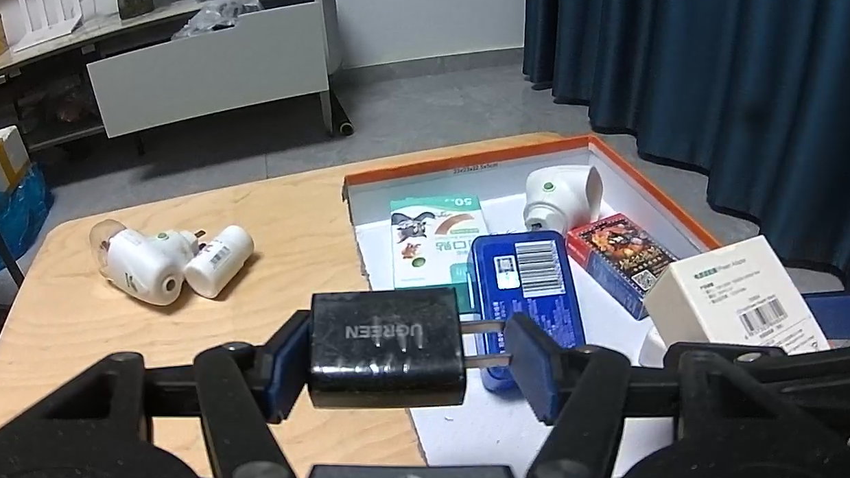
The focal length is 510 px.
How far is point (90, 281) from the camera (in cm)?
38.2
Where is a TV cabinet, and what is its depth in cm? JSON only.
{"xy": [208, 68], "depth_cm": 113.0}
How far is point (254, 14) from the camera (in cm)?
109.9
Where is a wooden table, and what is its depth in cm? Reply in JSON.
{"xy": [250, 287], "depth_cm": 37.2}
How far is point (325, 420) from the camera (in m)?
0.275
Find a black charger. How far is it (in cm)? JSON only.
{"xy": [383, 349], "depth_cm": 13.8}
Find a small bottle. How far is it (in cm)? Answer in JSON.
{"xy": [219, 260], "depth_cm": 35.8}
